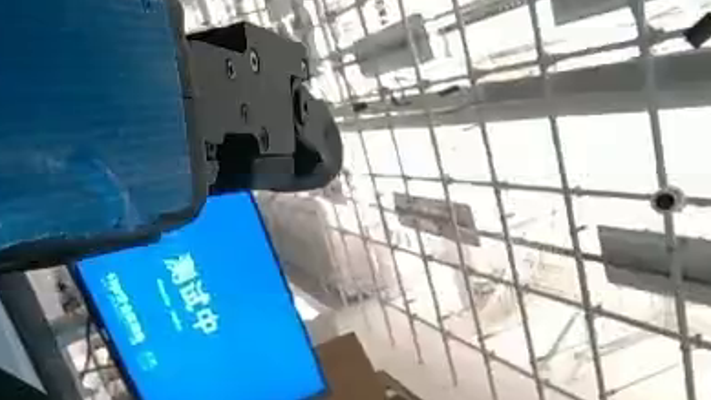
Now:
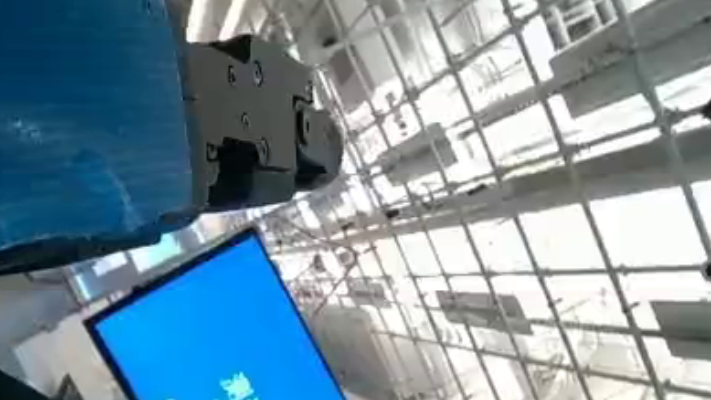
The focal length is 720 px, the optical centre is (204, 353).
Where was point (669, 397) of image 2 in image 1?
[598, 321]
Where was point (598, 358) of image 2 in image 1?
[538, 277]
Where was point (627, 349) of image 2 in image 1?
[567, 271]
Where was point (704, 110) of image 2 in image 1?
[687, 33]
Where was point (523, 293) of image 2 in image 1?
[478, 204]
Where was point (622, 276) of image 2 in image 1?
[575, 198]
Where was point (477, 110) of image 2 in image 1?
[462, 5]
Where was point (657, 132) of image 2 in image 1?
[636, 51]
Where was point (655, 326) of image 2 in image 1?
[597, 250]
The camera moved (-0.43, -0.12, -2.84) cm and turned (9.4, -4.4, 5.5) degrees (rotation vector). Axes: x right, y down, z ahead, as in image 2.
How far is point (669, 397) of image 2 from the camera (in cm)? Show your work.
Match in image 1: (598, 321)
Lens distortion: small
Without the rotation = (598, 321) rotated by (-9.4, 4.4, -5.5) degrees = (675, 398)
Parallax in x = 675 − 669 = 6 px, too small to triangulate
Estimated depth ≈ 342.0 cm
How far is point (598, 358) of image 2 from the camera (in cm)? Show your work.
Match in image 1: (538, 277)
Lens distortion: small
Without the rotation = (538, 277) rotated by (-9.4, 4.4, -5.5) degrees = (601, 359)
Parallax in x = 601 − 598 = 3 px, too small to triangulate
Estimated depth ≈ 376.1 cm
